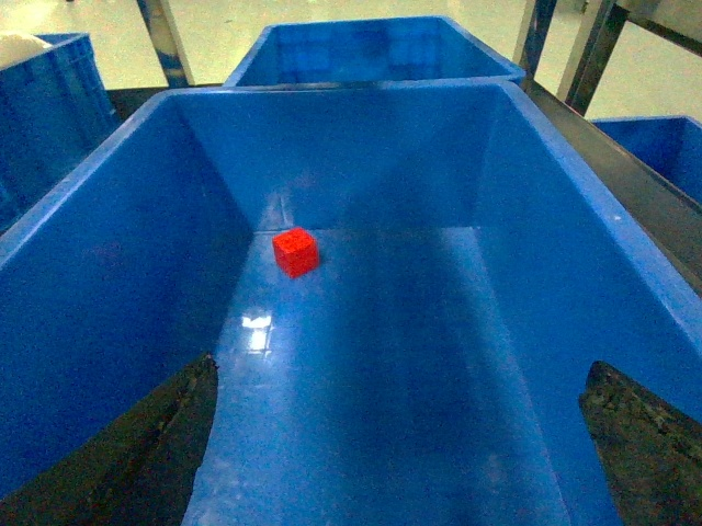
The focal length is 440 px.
- In the photo, does the magnetic block at pixel (294,250) appear to the left of the hand? Answer in JSON.
- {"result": true}
- Report the distance the magnetic block at pixel (294,250) lies ahead of the fingertips along the gripper's heading. In meters, please. No need to be exact. Answer in JSON.
- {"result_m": 0.33}
